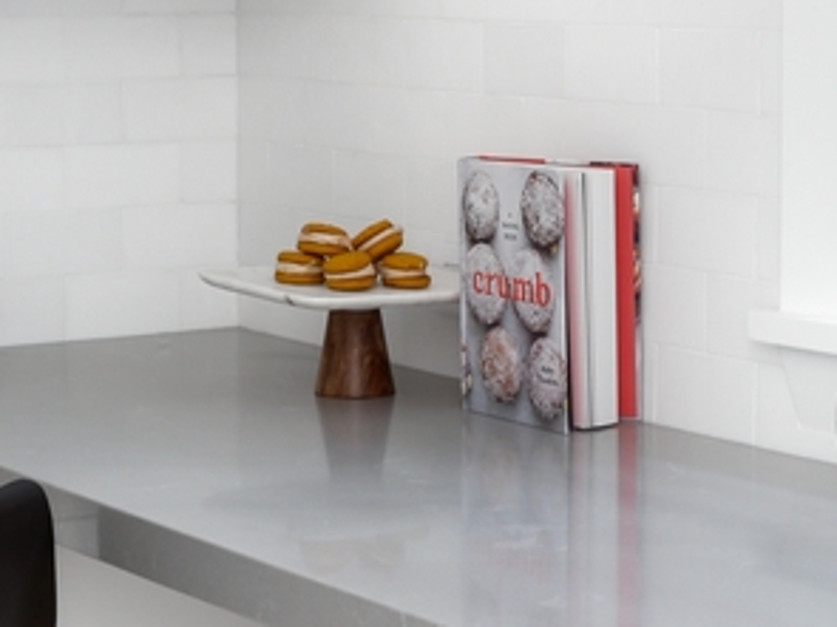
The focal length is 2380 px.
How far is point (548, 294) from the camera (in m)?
2.30
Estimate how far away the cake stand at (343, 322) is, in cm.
250.2
